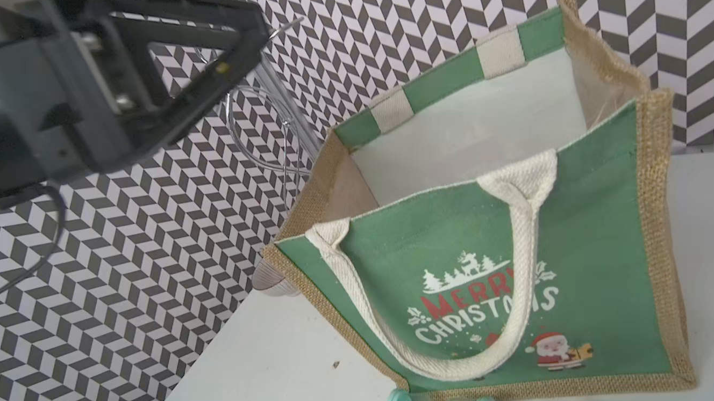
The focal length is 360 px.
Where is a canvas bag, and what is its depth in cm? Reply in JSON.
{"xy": [474, 236], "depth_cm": 22.1}
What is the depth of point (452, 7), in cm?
46.7
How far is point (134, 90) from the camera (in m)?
0.14
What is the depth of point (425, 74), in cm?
34.6
